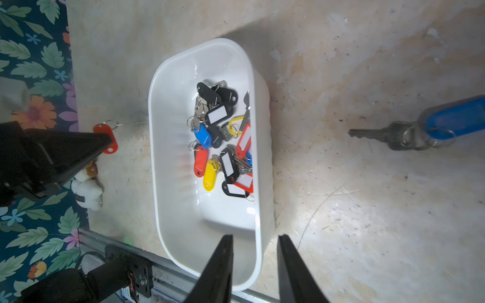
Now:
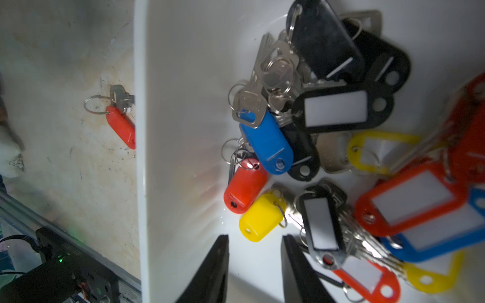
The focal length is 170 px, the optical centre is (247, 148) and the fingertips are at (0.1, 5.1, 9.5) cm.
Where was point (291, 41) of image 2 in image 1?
[199, 97]
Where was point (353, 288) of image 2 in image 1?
[241, 188]
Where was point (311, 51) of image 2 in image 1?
[207, 98]
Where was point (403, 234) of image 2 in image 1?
[249, 152]
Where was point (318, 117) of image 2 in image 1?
[213, 118]
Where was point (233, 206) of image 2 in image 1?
[198, 174]
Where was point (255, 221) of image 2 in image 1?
[208, 178]
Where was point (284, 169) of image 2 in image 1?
[210, 145]
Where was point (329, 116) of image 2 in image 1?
[216, 117]
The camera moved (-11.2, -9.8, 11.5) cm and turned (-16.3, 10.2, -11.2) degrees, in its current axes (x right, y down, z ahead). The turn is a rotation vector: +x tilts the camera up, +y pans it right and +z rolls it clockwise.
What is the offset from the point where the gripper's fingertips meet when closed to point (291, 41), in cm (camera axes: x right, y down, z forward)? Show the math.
Same point in image 1: (199, 97)
Lens distortion: small
Without the rotation = (199, 97) rotated by (16.3, -10.2, 11.2) degrees = (173, 17)
Disparity in x = 173 - 291 = -118 px
Pixels from centre = 173 - 247 = -74 px
Depth = (focal length * move right - pixels from centre * move ahead) / disparity = (170 * (-11.2) - (-74) * 11.5) / (-118) = (-1904 - (-851)) / (-118) = -1053 / (-118) = 8.9 cm
Right of the camera: about 2.3 cm
Down from the camera: about -5.2 cm
From the fingertips = (right, down, depth) - fingertips = (2.3, -5.2, 8.9) - (0.1, 5.1, 9.5) = (2.2, -10.3, -0.6) cm
Is that point where the fingertips would close? no
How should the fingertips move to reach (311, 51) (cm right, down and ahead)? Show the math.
Same point in image 1: (207, 98)
Lens distortion: small
Without the rotation = (207, 98) rotated by (16.3, -10.2, 11.2) degrees = (183, 22)
Disparity in x = 183 - 311 = -128 px
Pixels from centre = 183 - 247 = -64 px
Depth = (focal length * move right - pixels from centre * move ahead) / disparity = (170 * (-11.2) - (-64) * 11.5) / (-128) = (-1904 - (-736)) / (-128) = -1168 / (-128) = 9.1 cm
Right of the camera: about 3.4 cm
Down from the camera: about -4.8 cm
From the fingertips = (right, down, depth) - fingertips = (3.4, -4.8, 9.1) - (0.1, 5.1, 9.5) = (3.3, -9.9, -0.4) cm
Is that point where the fingertips would close? no
